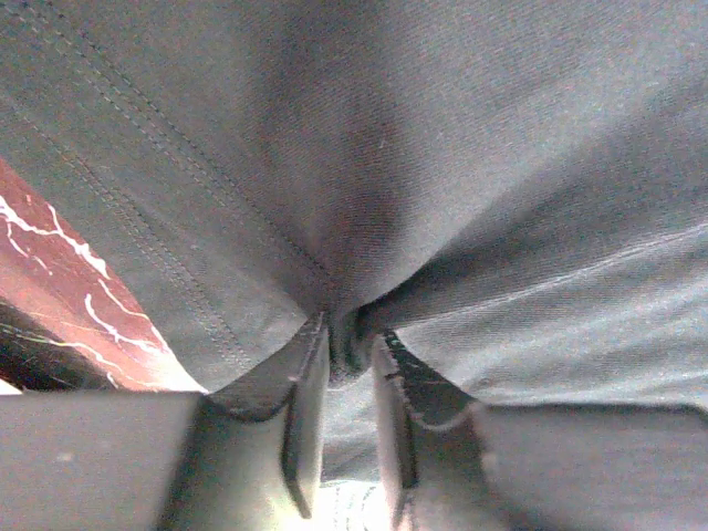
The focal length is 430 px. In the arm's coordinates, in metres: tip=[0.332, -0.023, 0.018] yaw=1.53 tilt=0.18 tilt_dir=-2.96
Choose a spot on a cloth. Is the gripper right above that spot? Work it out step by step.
Cloth: pixel (462, 176)
Going straight down, the gripper lands at: (350, 325)
Offset right in the picture ≈ 0.029 m
Offset up in the picture ≈ 0.059 m
Picture right, in the arm's axes = (cos(yaw), sin(yaw)) = (cos(1.53), sin(1.53)) = (0.041, 0.999)
Picture up, in the arm's axes = (-sin(yaw), cos(yaw)) = (-0.999, 0.041)
Move = offset right × picture right + offset up × picture up = 0.029 × (0.041, 0.999) + 0.059 × (-0.999, 0.041) = (-0.058, 0.031) m
Target = tip + move = (0.332, -0.023) + (-0.058, 0.031) = (0.274, 0.008) m
Distance to move = √((-0.058)² + 0.031²) = 0.066 m
Lined up (within 0.02 m)? 0.066 ≥ 0.02, so no
